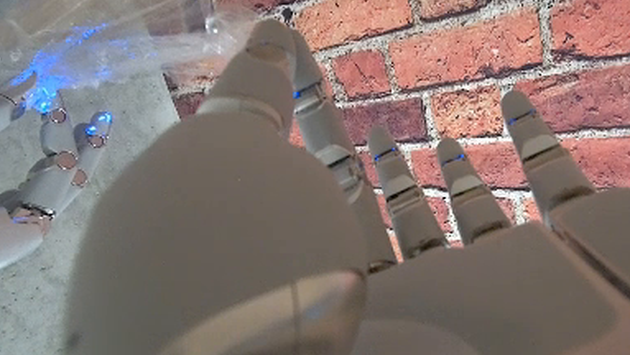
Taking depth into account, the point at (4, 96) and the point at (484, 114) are 42.4 centimeters apart.
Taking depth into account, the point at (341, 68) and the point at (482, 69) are 19.6 centimeters apart.
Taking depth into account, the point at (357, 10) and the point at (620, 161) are 34.2 centimeters apart.
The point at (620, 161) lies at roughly 33.4 centimeters from the camera.
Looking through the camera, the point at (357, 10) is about 45.6 centimeters away.
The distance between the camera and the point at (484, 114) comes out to 40.4 centimeters.
